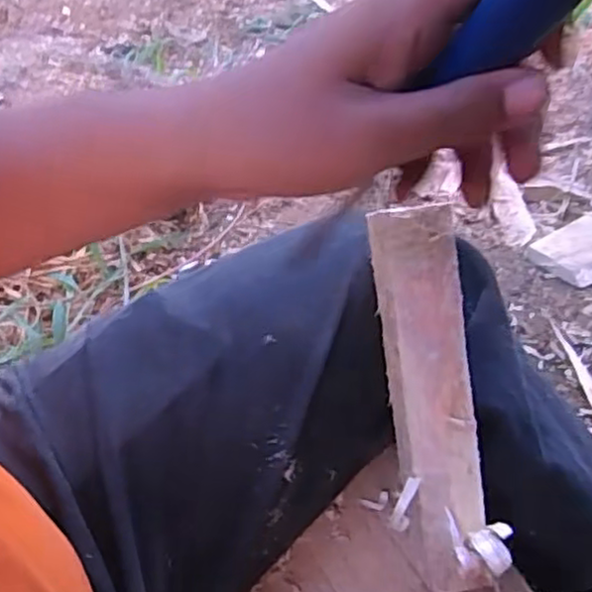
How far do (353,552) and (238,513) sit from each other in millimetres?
112

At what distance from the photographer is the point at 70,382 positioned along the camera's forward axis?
16.50 inches

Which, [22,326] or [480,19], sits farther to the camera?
[22,326]

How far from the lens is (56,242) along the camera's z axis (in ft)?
1.022

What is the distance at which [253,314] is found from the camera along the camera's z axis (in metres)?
0.441

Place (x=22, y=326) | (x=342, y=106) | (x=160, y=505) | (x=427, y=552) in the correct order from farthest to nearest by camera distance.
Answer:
(x=22, y=326) > (x=427, y=552) > (x=160, y=505) > (x=342, y=106)

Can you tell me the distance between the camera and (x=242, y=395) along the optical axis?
0.430 metres

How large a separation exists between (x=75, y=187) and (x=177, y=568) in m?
0.229

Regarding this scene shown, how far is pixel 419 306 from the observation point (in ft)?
1.377

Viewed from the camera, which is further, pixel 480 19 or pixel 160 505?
pixel 160 505

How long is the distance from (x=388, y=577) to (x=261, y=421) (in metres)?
0.152

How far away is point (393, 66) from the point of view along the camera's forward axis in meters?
0.272

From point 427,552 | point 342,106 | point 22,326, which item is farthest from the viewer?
point 22,326

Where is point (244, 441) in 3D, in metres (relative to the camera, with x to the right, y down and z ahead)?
(-0.032, 0.091, 0.423)

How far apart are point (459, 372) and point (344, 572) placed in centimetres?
16.9

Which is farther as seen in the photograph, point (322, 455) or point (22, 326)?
point (22, 326)

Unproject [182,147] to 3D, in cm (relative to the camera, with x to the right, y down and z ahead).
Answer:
(-4.6, -5.8, 28.1)

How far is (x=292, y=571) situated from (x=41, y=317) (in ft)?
1.367

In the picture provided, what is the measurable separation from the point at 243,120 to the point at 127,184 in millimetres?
56

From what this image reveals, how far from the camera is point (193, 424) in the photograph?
416 millimetres

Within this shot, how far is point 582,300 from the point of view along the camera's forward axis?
1.001 m

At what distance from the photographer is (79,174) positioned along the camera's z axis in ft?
0.948

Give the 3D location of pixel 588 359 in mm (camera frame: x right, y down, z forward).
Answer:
(358, 83, 908)
